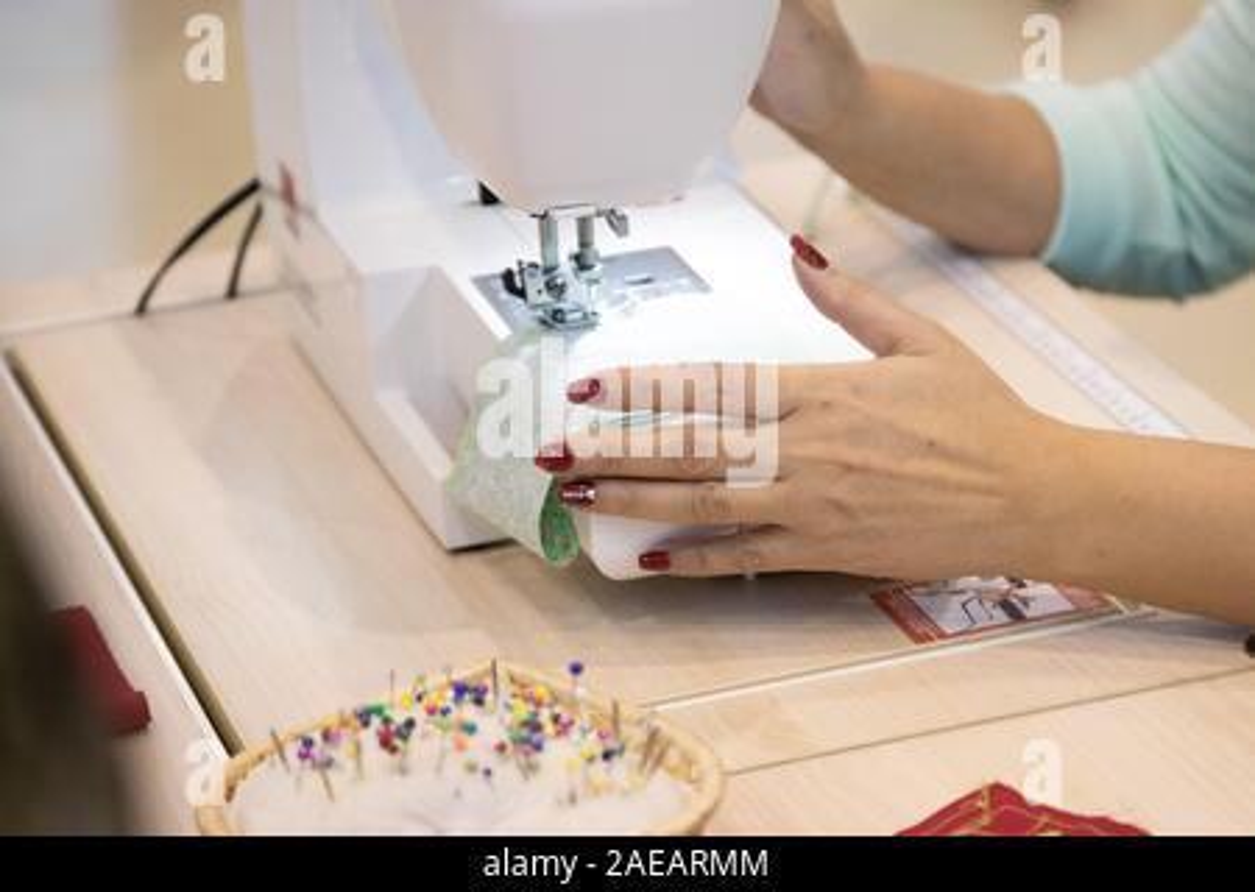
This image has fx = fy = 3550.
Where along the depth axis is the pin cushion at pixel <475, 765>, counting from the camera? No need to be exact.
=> I'd estimate 1.12 metres.
